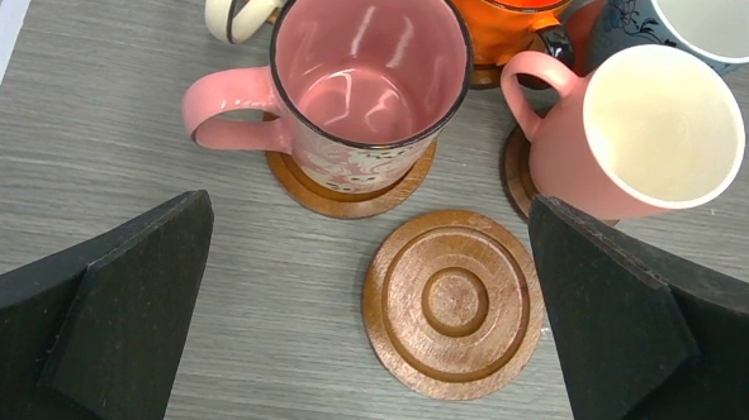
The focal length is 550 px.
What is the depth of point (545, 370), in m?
0.329
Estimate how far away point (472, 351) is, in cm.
31.9
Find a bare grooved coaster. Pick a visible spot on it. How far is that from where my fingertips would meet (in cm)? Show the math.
Where the fingertips would meet: at (367, 204), depth ≈ 14.9 cm
Bare grooved coaster: at (451, 306), depth ≈ 32.5 cm
Ahead = object depth - fingertip depth = 32.5 - 14.9 = 17.6 cm
Right of the fingertips ≈ 4.7 cm
Down from the fingertips ≈ 8.3 cm
Total distance = √(ahead² + right² + down²) = √(17.6² + 4.7² + 8.3²) = 20.0 cm
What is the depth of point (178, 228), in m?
0.126
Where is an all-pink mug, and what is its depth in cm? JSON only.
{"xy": [361, 85], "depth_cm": 34.0}
